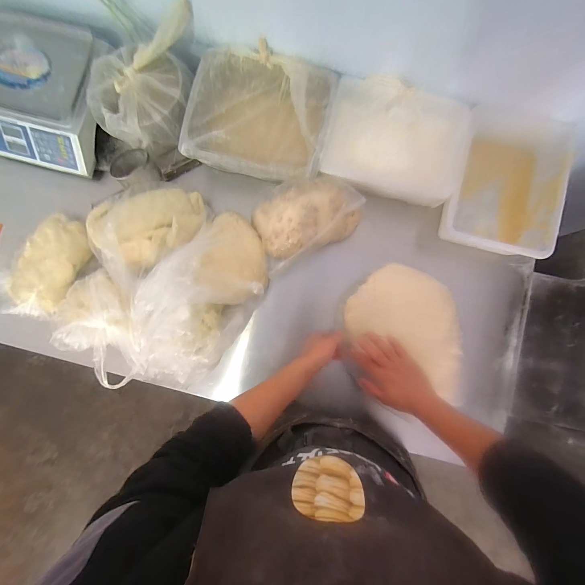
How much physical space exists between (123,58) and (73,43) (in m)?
0.172

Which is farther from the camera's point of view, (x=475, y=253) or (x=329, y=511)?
(x=475, y=253)

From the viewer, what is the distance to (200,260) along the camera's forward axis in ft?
1.932

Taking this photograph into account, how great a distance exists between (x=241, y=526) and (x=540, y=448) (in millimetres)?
760

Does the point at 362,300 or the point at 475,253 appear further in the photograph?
the point at 475,253

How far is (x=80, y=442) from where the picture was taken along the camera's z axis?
159.3 centimetres

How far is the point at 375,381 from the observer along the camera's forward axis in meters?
0.616

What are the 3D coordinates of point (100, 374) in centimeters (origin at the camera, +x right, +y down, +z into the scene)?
(-42.0, 18.0, 60.7)

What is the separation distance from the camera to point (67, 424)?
1.634 meters

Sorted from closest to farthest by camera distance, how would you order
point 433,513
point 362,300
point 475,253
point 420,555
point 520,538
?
1. point 420,555
2. point 433,513
3. point 520,538
4. point 362,300
5. point 475,253

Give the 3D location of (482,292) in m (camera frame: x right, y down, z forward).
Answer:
(0.496, 0.001, 0.723)

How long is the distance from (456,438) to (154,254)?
0.701 metres

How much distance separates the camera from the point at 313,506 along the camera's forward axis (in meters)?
0.294

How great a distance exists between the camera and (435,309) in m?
0.626

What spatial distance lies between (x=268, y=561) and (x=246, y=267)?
1.638ft

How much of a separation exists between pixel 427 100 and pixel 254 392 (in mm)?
733

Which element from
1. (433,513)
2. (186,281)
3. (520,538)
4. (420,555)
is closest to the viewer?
(420,555)

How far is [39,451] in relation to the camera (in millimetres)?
1583

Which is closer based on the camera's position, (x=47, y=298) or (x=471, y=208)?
(x=47, y=298)

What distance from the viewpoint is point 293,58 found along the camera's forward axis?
2.135 ft

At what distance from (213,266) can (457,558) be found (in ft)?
1.797

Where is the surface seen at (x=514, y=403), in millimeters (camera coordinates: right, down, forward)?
(521, 261, 649)

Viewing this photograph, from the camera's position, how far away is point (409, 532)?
0.841 ft
